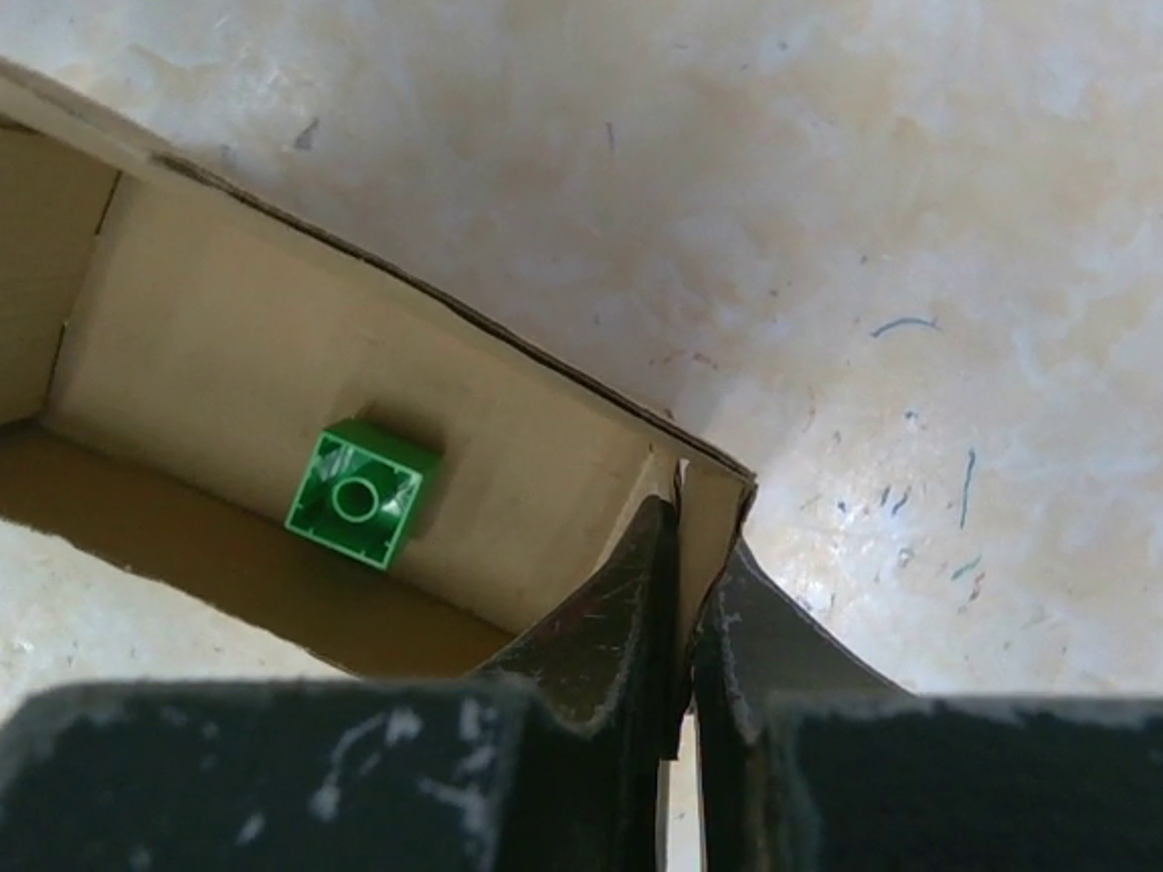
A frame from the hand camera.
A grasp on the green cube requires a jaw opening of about three centimetres.
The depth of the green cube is twenty-five centimetres.
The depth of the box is twenty-six centimetres.
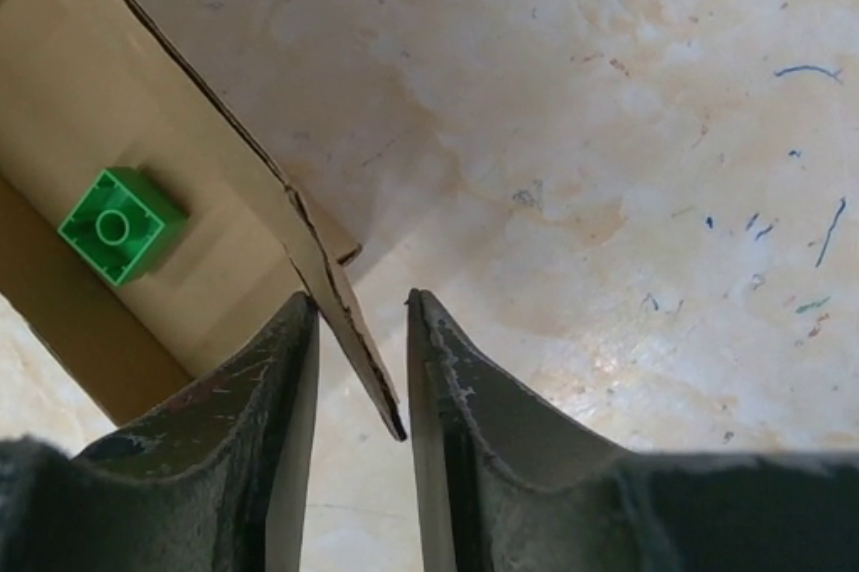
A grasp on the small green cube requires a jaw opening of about four centimetres.
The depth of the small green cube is twenty-eight centimetres.
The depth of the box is thirty centimetres.
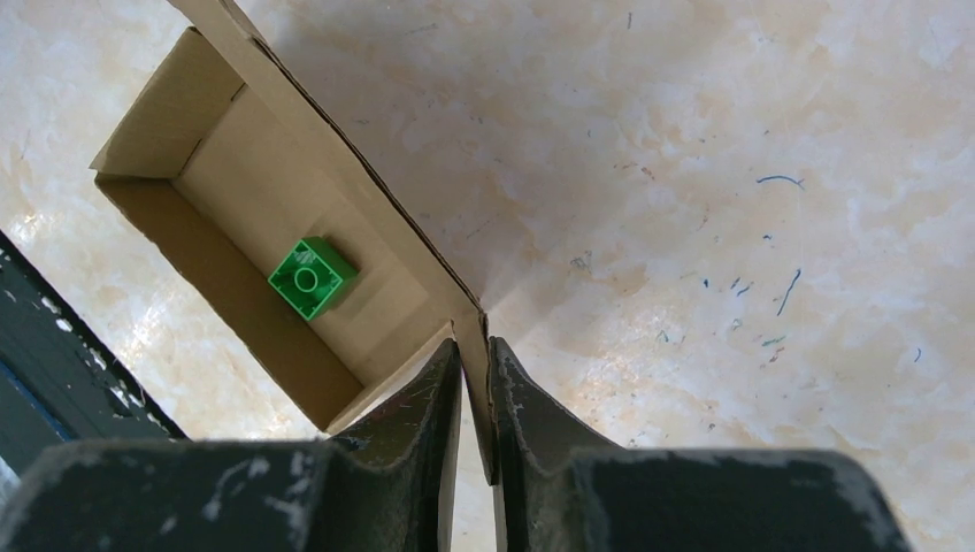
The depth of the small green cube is twenty-eight centimetres.
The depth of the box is twenty-eight centimetres.
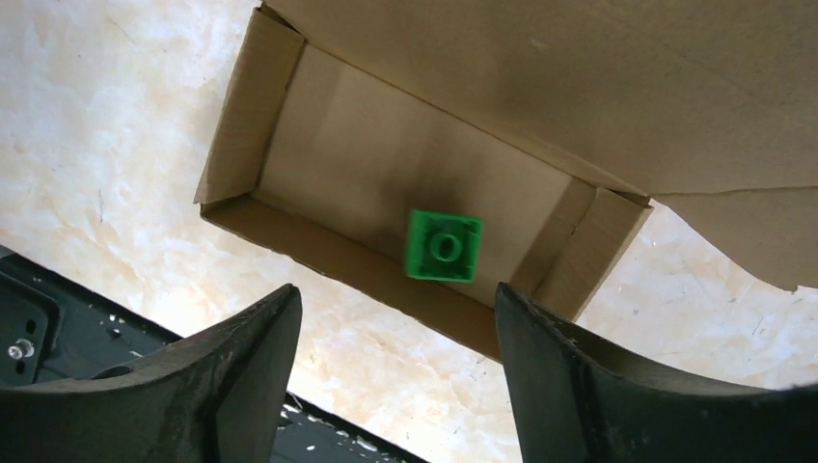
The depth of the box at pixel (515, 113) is fifteen centimetres.
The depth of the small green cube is twenty centimetres.
